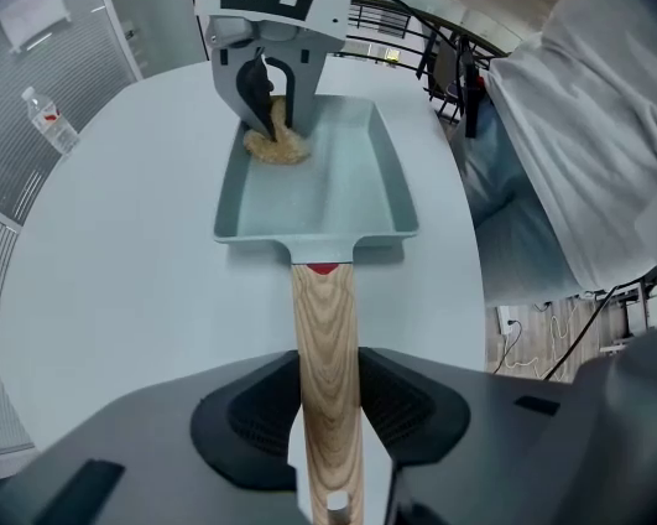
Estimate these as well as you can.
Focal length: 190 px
Prompt: Calculate the distance from the wooden handle located at [327, 338] to pixel [199, 150]. Reply in plain English.
Response: Straight-line distance, the wooden handle located at [327, 338] to pixel [199, 150]: 26 centimeters.

Prompt: What's the spatial distance between pixel [308, 92] and pixel [251, 326]? Reply in plain English.
Response: In the real scene, pixel [308, 92] and pixel [251, 326] are separated by 21 centimeters, point to point.

Prompt: Distance of pixel [199, 150] from the lens? Reply in plain English.
Response: The range from the camera to pixel [199, 150] is 19 centimeters.

Prompt: Find out if pixel [251, 326] is farther than 20 centimeters from the camera
Response: No

Prompt: is the wooden handle located at [327, 338] further away than 15 centimeters from cam
Response: No

Prompt: What's the distance from my viewpoint to pixel [225, 305]? Reply in plain English.
Response: In this image, the depth of pixel [225, 305] is roughly 14 centimeters.

Prompt: Given 40 centimeters, is pixel [375, 103] nearer the camera than that?
Response: Yes

Prompt: Let me know the depth of pixel [458, 195]. Reply in plain English.
Response: The camera's distance to pixel [458, 195] comes out to 20 centimeters.

